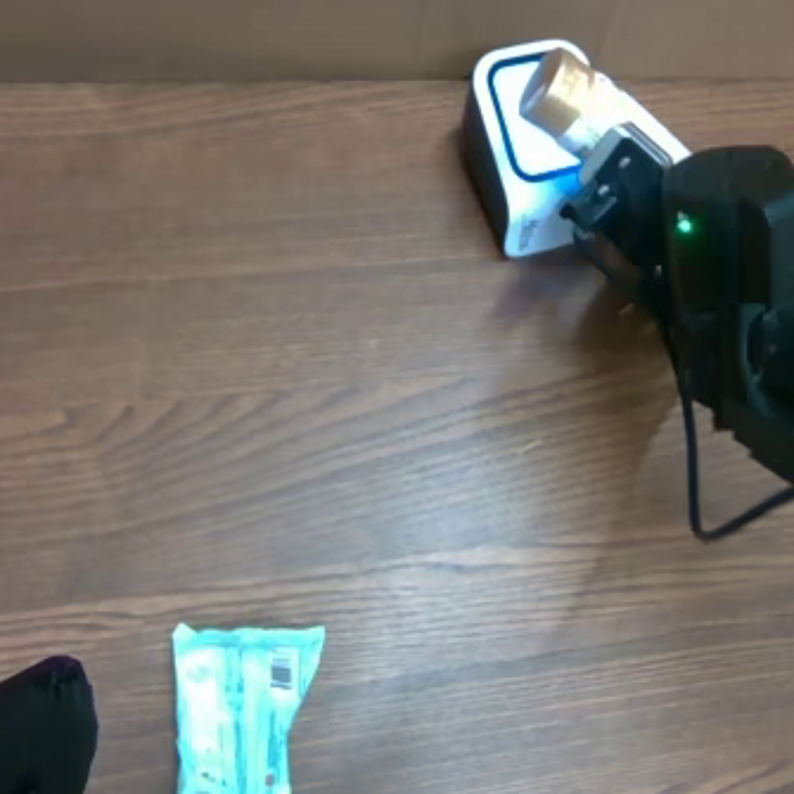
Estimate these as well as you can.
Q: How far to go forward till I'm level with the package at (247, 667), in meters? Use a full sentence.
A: Moving straight along its axis, the tool tip reaches the level of the package at (247, 667) after 0.263 m.
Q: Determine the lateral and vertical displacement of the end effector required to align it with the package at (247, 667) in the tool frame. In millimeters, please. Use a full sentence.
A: Aligning the claw with the package at (247, 667) in the end effector's frame takes 136 mm left and 244 mm down.
